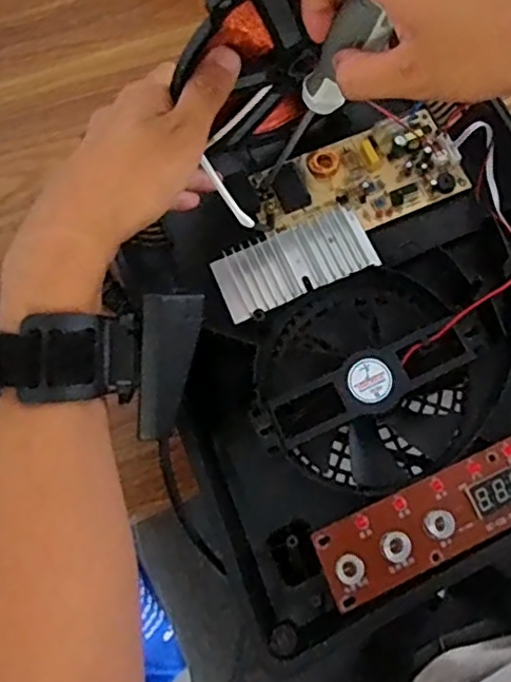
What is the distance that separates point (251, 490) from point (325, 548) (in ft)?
0.179

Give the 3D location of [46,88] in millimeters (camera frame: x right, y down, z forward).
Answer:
(-164, -201, 500)

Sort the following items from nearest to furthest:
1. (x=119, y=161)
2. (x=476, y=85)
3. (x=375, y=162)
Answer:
(x=476, y=85) < (x=119, y=161) < (x=375, y=162)

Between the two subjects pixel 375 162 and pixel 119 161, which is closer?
pixel 119 161

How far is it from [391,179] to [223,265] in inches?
5.14

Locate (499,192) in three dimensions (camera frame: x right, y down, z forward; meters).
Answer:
(0.163, -0.099, 0.400)

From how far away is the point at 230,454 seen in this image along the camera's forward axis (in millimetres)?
381

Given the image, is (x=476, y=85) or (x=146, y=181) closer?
(x=476, y=85)

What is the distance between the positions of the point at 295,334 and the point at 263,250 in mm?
58

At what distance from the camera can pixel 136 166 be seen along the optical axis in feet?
0.956

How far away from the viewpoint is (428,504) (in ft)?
1.133

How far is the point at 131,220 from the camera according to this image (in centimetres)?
29.0

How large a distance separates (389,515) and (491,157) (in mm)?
239

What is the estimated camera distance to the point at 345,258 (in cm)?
40.3

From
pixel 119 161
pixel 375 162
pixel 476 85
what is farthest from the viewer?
pixel 375 162

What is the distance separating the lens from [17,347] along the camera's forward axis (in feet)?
0.882

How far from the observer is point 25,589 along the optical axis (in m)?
0.263

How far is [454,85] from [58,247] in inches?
7.12

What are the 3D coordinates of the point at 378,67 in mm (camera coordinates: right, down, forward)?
(54, -119, 259)

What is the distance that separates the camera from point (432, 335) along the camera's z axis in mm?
370

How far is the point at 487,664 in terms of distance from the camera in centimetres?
46.0

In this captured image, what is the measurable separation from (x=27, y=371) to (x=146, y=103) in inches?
5.48
